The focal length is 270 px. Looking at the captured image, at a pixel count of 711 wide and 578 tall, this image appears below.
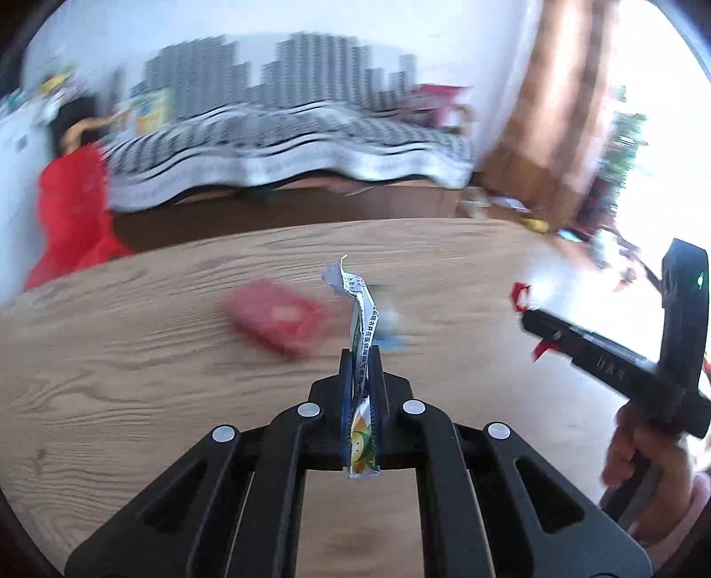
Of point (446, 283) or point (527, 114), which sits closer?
point (446, 283)

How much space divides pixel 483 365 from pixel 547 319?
99 millimetres

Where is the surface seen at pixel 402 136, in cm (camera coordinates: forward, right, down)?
(89.9, 17.2, -56.8)

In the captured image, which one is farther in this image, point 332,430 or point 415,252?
point 415,252

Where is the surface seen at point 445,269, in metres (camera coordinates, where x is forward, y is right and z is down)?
(0.359, 0.121, -0.026)

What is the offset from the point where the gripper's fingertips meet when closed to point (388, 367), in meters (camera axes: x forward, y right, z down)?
(0.109, 0.029, 0.037)

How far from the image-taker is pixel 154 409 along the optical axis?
0.549ft

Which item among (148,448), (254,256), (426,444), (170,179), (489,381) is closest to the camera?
(426,444)

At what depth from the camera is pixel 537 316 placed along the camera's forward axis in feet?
0.590

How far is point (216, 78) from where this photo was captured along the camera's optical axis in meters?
0.865

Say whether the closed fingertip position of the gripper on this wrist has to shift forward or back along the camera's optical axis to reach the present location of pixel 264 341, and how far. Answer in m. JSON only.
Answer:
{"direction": "forward", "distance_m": 0.109}

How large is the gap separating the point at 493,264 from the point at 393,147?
0.689 metres

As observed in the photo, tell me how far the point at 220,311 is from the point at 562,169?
215.5 centimetres

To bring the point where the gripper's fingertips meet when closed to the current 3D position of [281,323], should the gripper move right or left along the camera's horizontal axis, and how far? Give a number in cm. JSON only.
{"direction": "left", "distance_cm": 6.4}

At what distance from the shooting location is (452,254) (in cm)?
38.9

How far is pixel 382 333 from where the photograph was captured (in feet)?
0.880

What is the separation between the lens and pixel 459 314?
0.302 m

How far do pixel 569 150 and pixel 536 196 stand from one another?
48.9 centimetres

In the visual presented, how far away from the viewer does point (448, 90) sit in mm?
978

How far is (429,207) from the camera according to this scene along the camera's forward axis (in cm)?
136.9

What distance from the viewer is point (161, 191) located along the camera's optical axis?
26.57 inches

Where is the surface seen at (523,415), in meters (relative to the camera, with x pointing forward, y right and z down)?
(0.211, 0.165, 0.126)

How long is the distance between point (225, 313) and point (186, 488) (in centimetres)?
23.1

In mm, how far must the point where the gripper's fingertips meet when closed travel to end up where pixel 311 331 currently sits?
106

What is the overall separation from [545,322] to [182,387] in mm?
300

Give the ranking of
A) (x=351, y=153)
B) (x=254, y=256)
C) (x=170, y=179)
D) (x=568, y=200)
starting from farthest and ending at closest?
(x=568, y=200) > (x=351, y=153) > (x=170, y=179) > (x=254, y=256)

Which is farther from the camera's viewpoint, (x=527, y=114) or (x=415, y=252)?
(x=527, y=114)
